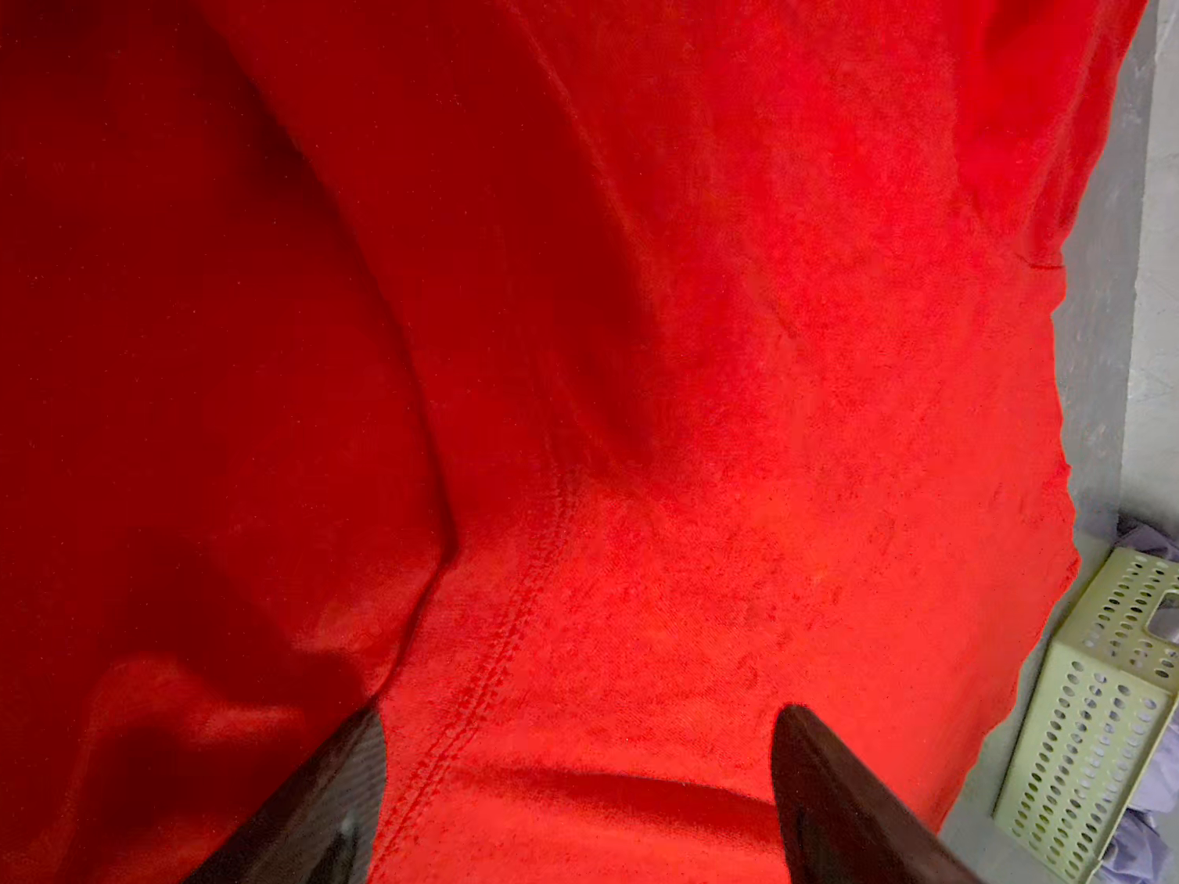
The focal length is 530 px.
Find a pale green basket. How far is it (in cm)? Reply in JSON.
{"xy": [1112, 679], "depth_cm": 46.3}
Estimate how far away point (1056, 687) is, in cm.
50.6
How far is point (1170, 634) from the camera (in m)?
0.466
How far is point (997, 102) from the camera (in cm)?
16.4
